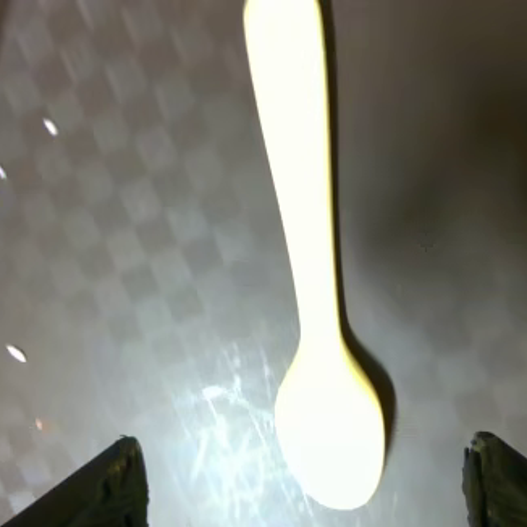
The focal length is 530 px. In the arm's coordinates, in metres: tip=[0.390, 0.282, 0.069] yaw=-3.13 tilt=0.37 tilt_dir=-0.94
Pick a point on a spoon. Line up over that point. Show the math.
Spoon: at (327, 403)
Where the gripper would land: (346, 371)
Gap right in the picture ≈ -0.006 m
Gap up in the picture ≈ -0.011 m
Picture right, in the arm's axes = (cos(yaw), sin(yaw)) = (cos(-3.13), sin(-3.13)) = (-1.000, -0.012)
Picture up, in the arm's axes = (-sin(yaw), cos(yaw)) = (0.012, -1.000)
Move = gap right × picture right + gap up × picture up = -0.006 × (-1.000, -0.012) + (-0.011) × (0.012, -1.000) = (0.006, 0.011) m
Target = tip + move = (0.390, 0.282) + (0.006, 0.011) = (0.396, 0.293) m
Distance to move = √(0.006² + 0.011²) = 0.013 m
Lined up before moving (within 0.02 m)? 0.013 < 0.02, so yes
